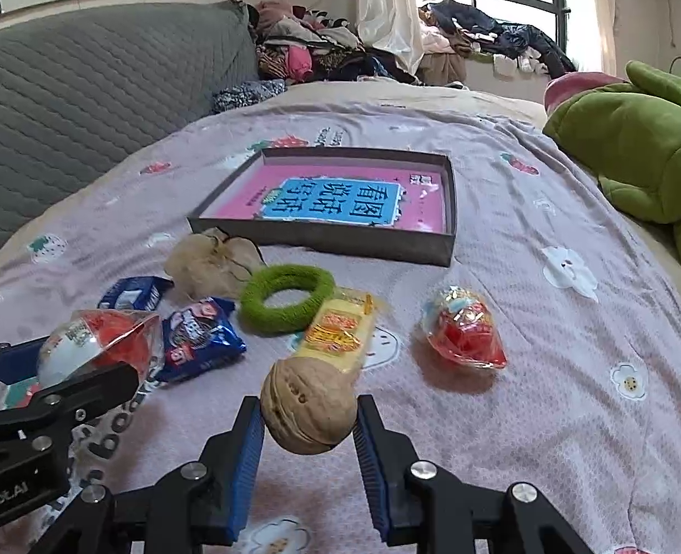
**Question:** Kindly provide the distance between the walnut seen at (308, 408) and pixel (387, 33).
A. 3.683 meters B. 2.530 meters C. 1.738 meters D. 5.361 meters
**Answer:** B. 2.530 meters

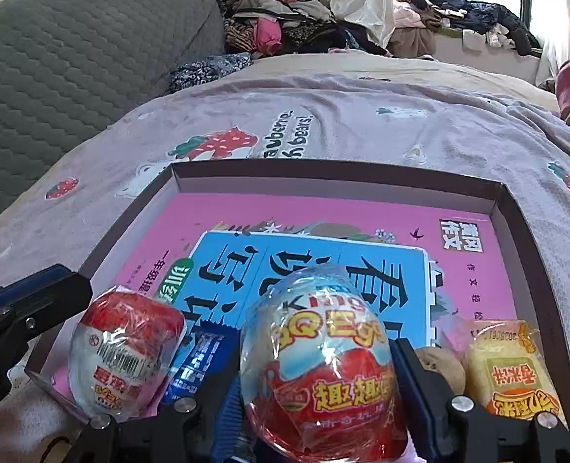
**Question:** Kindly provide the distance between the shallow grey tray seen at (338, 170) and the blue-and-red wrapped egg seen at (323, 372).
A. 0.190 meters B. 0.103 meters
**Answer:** A. 0.190 meters

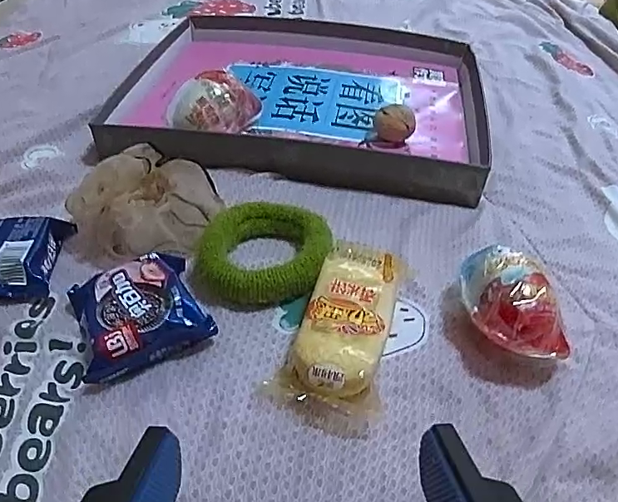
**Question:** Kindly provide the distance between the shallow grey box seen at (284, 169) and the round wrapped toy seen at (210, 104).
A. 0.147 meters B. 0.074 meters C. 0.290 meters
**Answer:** B. 0.074 meters

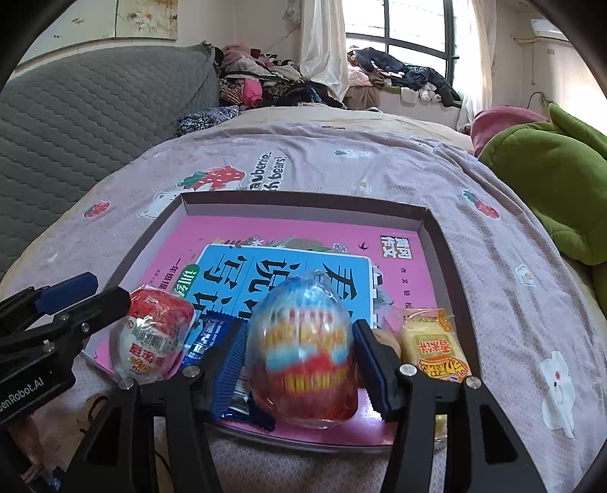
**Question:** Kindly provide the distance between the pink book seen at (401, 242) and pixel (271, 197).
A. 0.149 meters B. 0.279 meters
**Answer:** A. 0.149 meters

